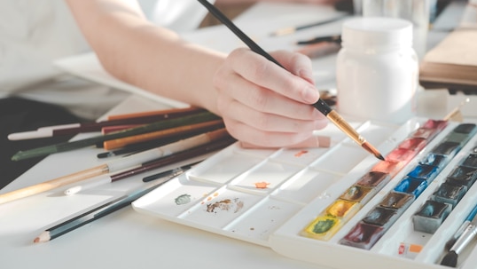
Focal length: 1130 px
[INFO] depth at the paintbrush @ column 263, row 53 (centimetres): 88.2
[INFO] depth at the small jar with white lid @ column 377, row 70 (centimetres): 91.9
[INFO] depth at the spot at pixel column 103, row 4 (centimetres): 104.5
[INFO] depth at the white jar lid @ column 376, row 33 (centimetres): 91.4
